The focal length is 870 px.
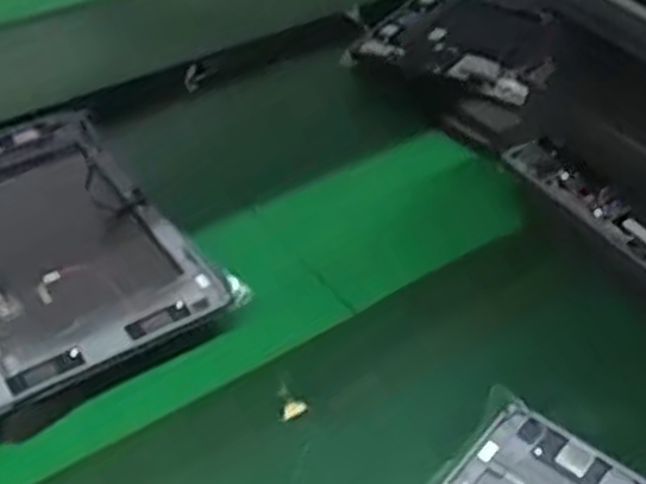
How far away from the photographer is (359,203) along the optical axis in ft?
2.01

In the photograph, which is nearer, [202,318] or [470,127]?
[202,318]

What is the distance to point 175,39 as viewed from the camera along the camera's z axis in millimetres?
1535

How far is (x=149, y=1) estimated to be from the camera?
1505 mm

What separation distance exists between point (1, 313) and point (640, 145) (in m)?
0.39

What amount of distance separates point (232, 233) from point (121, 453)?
196 millimetres

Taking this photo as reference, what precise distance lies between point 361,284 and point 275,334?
64 millimetres

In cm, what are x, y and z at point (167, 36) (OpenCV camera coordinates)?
(-25.4, -34.7, 153.8)

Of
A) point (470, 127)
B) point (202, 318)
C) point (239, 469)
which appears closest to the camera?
point (239, 469)

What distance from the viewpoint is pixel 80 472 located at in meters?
0.47

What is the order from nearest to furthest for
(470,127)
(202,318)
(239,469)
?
(239,469), (202,318), (470,127)

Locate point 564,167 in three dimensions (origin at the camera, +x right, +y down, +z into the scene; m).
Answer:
(0.162, -0.050, 0.564)

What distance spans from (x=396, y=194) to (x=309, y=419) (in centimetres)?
18.3

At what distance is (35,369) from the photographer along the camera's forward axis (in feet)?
1.65

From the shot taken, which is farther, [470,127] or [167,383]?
[470,127]

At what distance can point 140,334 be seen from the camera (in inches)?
20.57

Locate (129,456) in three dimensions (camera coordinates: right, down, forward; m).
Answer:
(-0.100, 0.114, 0.477)

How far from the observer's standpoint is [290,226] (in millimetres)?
620

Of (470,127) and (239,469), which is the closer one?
(239,469)

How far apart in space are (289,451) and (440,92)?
0.34 meters

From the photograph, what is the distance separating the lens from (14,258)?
57.1 centimetres

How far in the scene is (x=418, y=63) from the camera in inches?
28.38

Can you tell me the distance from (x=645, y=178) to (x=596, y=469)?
18.4 cm
